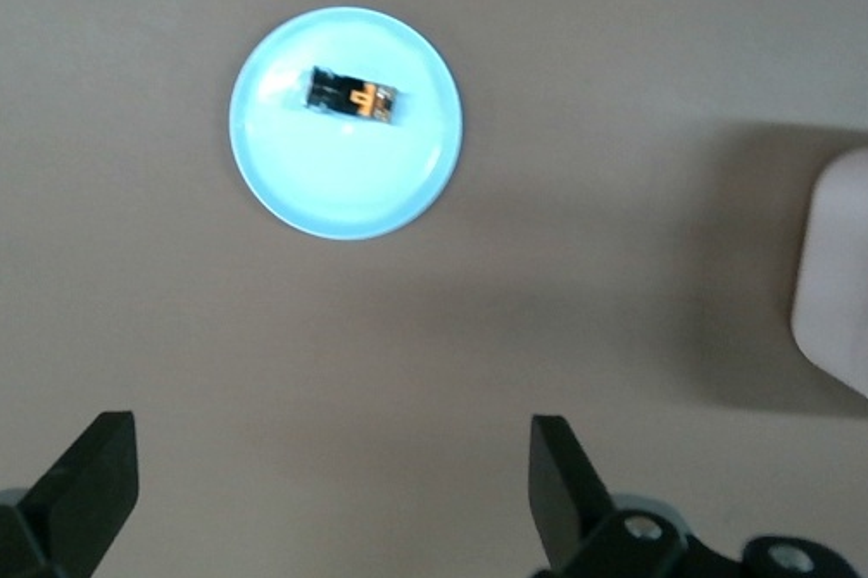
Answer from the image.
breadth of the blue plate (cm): 18.7
